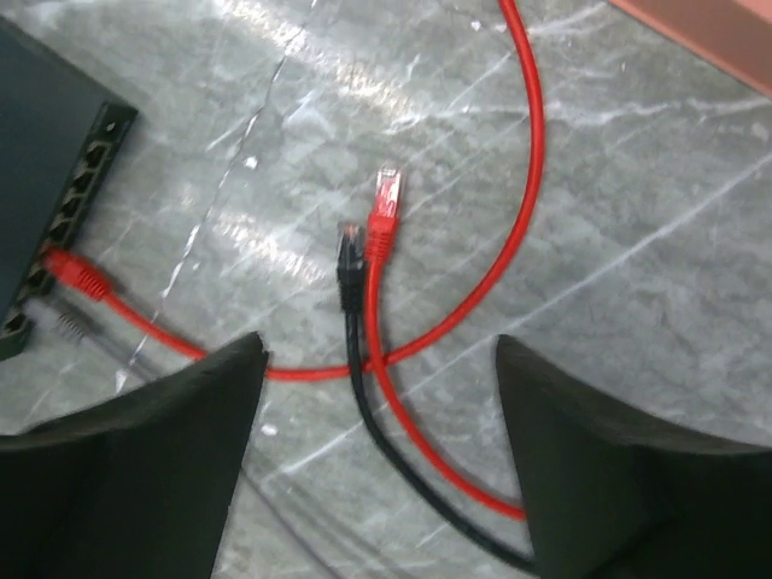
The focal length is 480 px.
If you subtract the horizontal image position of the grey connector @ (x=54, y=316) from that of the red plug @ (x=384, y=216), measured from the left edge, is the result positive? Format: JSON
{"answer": "yes"}
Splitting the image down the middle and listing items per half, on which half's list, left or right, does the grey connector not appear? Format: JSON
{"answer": "right"}
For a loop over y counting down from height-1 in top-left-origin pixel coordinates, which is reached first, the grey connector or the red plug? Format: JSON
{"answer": "the grey connector"}
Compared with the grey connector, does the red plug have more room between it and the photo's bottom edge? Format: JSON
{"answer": "yes"}
